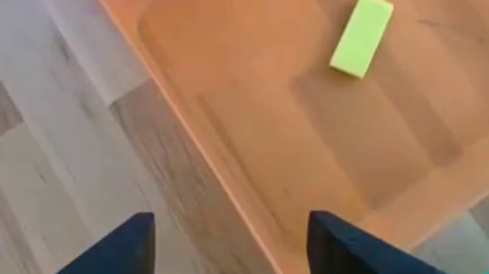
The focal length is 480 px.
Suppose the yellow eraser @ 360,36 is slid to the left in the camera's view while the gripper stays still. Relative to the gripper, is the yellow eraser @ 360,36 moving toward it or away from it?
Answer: toward it
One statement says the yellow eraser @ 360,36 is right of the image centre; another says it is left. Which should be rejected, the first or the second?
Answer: the second
